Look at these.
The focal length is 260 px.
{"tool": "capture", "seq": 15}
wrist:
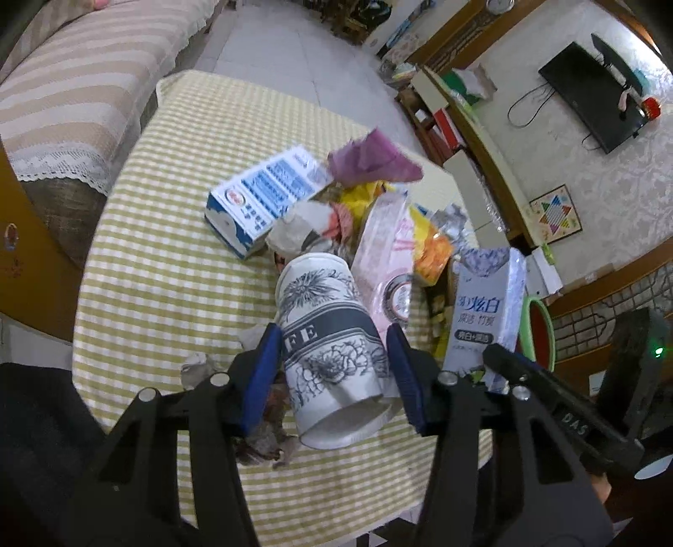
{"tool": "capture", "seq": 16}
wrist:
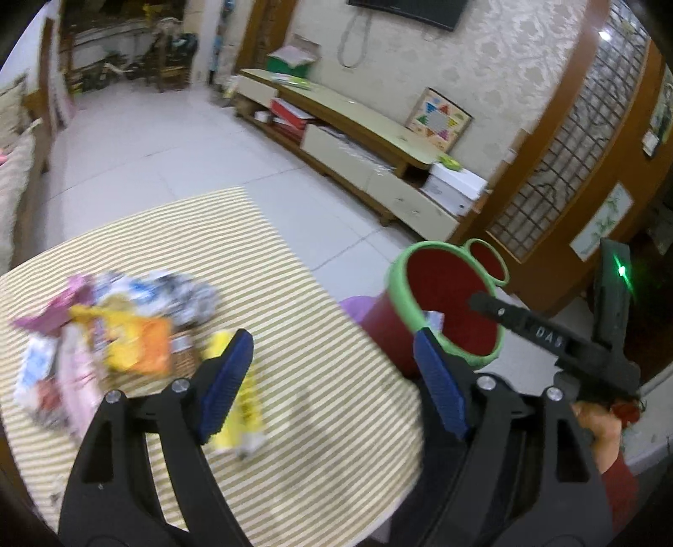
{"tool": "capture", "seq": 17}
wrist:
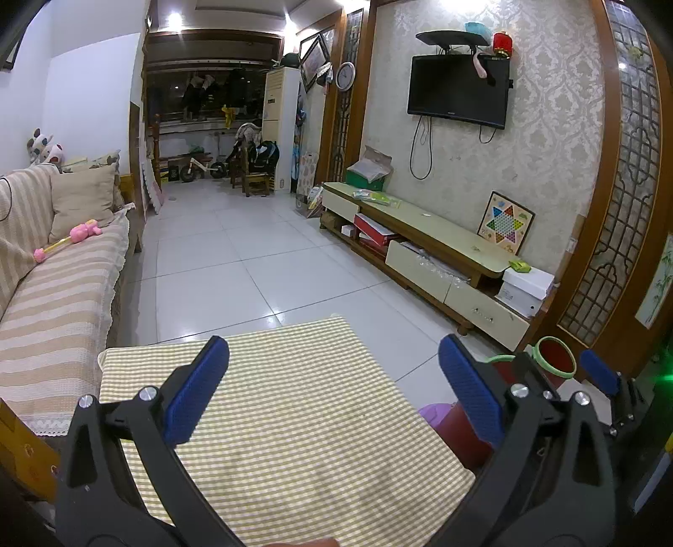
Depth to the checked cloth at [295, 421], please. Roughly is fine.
About 34 cm.
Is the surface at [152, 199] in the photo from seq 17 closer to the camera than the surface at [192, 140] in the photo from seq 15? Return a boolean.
False
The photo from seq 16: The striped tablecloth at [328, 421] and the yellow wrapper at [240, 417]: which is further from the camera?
The striped tablecloth.
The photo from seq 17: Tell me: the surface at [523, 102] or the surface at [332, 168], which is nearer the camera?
The surface at [523, 102].
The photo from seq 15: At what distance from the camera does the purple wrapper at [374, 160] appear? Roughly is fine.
About 18 cm.
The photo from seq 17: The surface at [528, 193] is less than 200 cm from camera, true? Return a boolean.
True
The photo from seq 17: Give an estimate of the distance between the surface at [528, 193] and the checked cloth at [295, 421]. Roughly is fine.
About 153 cm.
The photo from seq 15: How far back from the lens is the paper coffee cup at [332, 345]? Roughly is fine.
About 10 cm.
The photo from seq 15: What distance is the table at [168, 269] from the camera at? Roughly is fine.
About 16 cm.
